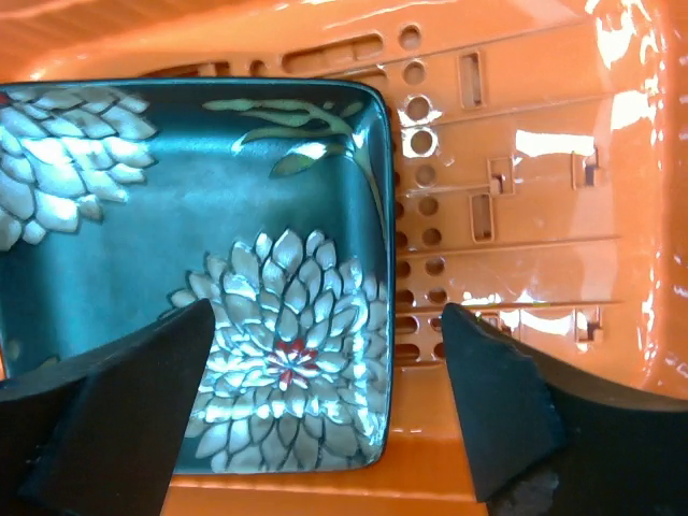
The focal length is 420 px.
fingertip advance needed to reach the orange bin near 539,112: 0.09 m.
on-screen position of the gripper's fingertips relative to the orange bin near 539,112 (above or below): Below.
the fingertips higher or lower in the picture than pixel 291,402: Higher.
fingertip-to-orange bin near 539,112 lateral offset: Right: 0.09 m.
